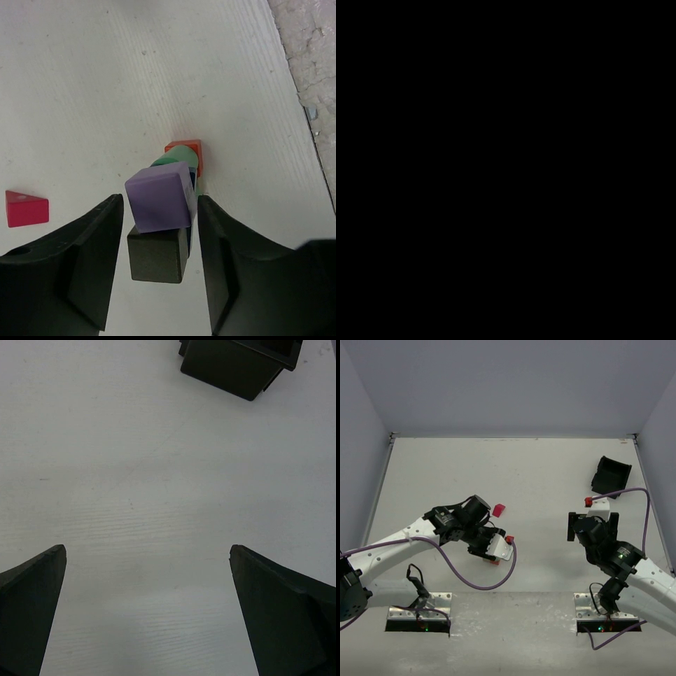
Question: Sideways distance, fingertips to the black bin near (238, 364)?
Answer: Right: 9.7 cm.

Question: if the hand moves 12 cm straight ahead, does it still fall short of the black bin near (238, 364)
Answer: Yes.

